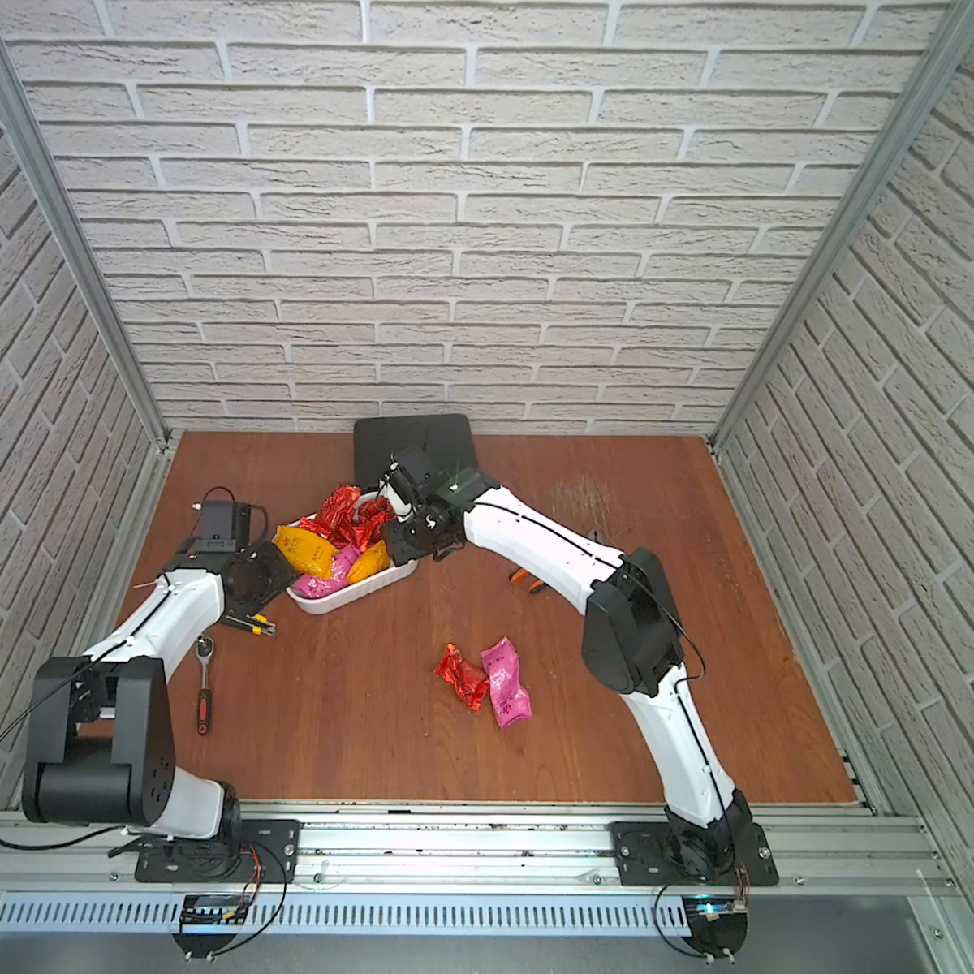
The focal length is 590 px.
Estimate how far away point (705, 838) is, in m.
0.647
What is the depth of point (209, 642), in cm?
92.3
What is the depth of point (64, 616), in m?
0.943
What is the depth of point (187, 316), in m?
1.057
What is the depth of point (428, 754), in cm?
83.7
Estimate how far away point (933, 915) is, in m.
0.722
